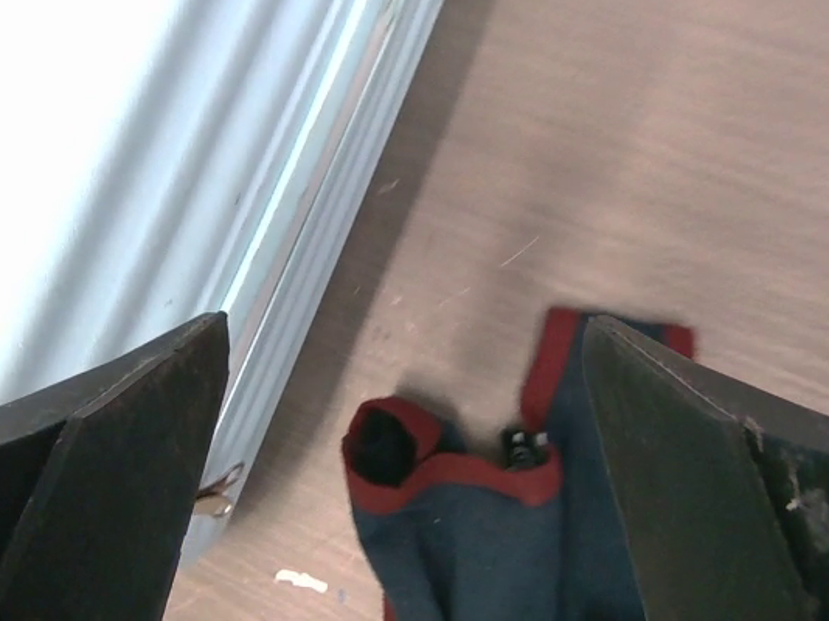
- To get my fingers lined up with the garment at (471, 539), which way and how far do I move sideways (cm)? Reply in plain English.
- The sideways correction needed to align the end effector with the garment at (471, 539) is 3.3cm right.
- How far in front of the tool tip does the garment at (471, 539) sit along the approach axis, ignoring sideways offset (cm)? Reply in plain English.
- The garment at (471, 539) lies ahead of the gripper tips, along the gripper axis, by 0.9cm.
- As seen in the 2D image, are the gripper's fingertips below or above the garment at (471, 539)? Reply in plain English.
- The gripper's fingertips appear above the garment at (471, 539) in the 2D image.
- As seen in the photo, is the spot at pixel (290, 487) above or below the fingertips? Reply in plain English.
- In the photo, the spot at pixel (290, 487) is below the fingertips.
